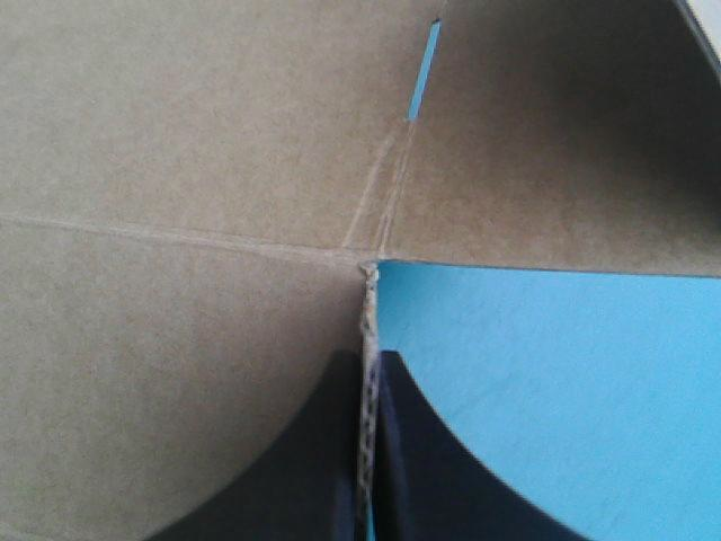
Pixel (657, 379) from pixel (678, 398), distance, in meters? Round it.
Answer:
Straight line: 0.02 m.
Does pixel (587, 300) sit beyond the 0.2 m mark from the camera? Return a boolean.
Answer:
True
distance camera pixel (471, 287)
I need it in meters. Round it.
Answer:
Roughly 0.34 m from the viewpoint.
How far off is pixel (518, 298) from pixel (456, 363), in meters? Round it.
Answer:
Somewhere around 0.06 m.
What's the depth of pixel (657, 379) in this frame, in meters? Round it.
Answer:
I'd estimate 0.35 m.
